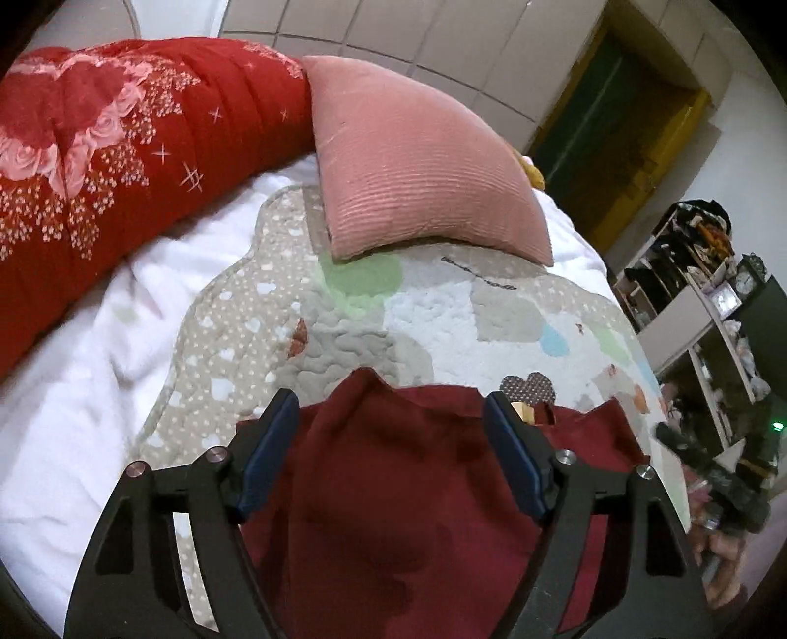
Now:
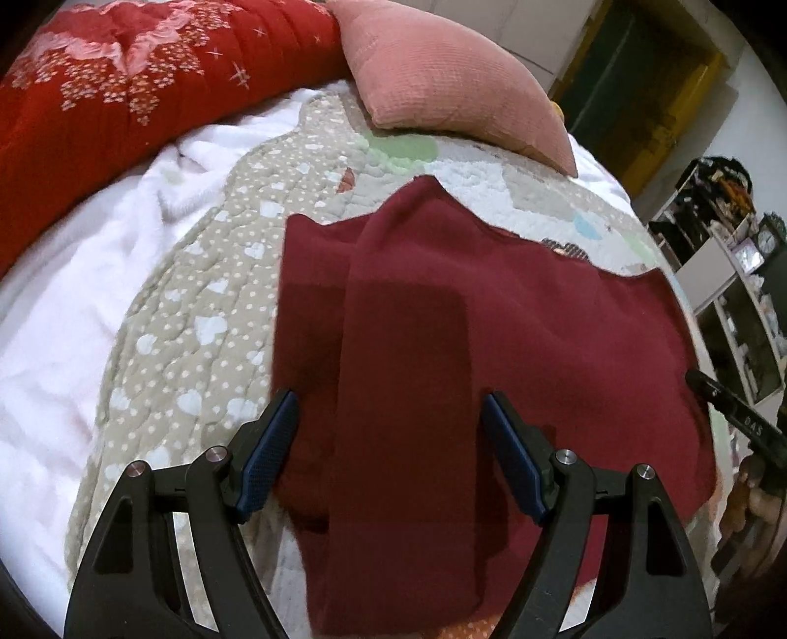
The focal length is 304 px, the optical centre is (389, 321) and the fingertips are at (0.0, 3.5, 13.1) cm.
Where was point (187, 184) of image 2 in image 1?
[141, 327]
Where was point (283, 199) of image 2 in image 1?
[234, 374]
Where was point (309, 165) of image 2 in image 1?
[260, 320]
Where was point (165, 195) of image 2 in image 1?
[119, 360]
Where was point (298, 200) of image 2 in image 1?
[249, 373]
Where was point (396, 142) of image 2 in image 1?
[355, 271]
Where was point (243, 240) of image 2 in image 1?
[198, 430]
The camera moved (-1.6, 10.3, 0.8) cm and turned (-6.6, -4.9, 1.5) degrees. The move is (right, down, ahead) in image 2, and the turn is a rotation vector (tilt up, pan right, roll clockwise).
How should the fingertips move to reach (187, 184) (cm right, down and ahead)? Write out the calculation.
Same point in image 1: (141, 327)
Lens distortion: too large to triangulate
Depth ≈ 18.4 cm
Right of the camera ≈ -16.0 cm
Down from the camera ≈ -10.9 cm
From the fingertips = (right, down, depth) - fingertips = (-16.0, -10.9, 18.4) - (0.0, 3.5, 13.1) = (-16.0, -14.4, 5.3) cm
Would the fingertips close on that exact spot? no
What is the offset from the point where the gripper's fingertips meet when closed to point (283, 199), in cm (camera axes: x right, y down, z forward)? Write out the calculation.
Same point in image 1: (234, 374)
Lens distortion: too large to triangulate
Depth ≈ 19.5 cm
Right of the camera ≈ -7.5 cm
Down from the camera ≈ -8.6 cm
From the fingertips = (right, down, depth) - fingertips = (-7.5, -8.6, 19.5) - (0.0, 3.5, 13.1) = (-7.5, -12.1, 6.4) cm
Would the fingertips close on that exact spot? no
